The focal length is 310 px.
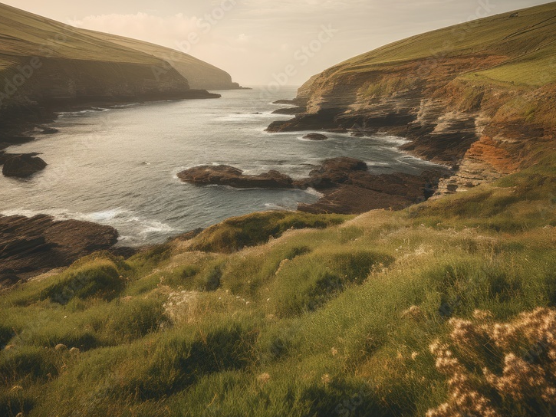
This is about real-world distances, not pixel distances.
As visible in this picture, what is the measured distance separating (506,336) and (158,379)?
4.80 metres

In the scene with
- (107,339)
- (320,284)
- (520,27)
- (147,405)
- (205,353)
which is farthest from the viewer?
(520,27)

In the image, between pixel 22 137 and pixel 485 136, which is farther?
pixel 22 137

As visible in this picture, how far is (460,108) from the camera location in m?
48.7

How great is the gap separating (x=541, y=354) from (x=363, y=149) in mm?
51204

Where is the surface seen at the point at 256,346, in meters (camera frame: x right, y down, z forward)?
(-0.46, 2.61, 6.01)

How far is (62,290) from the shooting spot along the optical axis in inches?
437

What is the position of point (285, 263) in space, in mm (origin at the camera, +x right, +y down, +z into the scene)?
(189, 2001, 11678)

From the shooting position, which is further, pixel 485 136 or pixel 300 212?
pixel 485 136

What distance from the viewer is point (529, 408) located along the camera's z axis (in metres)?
3.16

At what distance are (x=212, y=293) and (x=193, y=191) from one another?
26137 millimetres

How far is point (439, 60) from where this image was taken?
6651 cm

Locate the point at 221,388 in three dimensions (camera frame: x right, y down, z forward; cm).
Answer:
(-84, 255, 447)

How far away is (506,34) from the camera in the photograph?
67.7 metres

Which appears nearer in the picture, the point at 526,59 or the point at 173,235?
the point at 173,235

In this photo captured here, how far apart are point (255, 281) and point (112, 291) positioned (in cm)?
578

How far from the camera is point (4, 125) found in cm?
5378

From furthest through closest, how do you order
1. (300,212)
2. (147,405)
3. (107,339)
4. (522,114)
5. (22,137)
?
(22,137) → (522,114) → (300,212) → (107,339) → (147,405)

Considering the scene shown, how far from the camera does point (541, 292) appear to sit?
4.60 metres

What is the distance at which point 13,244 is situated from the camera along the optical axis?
824 inches

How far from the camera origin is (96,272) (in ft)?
39.9

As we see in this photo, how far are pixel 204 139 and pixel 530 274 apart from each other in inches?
2399

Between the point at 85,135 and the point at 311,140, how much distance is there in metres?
46.9
